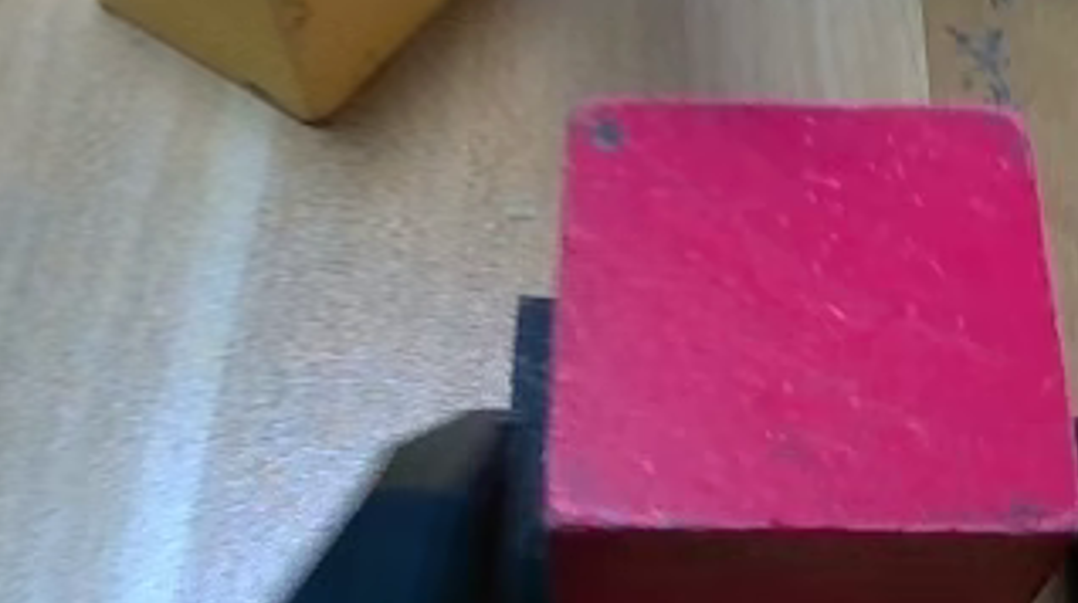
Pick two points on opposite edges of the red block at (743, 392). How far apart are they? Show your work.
Physical size ≈ 4.0 cm
Edge pixels: (550, 392), (1066, 392)
Size in the image = 1066 - 550 = 516 px
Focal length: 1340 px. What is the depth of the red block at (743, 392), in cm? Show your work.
Distance from the camera = focal length * physical size / size in the image = 1340 * 4.0 / 516 = 10.4 cm
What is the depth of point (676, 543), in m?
0.100
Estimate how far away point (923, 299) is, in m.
0.107
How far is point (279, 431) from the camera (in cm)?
14.4
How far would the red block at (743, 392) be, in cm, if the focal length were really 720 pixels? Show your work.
Distance from the camera = focal length * physical size / size in the image = 720 * 4.0 / 516 = 5.6 cm
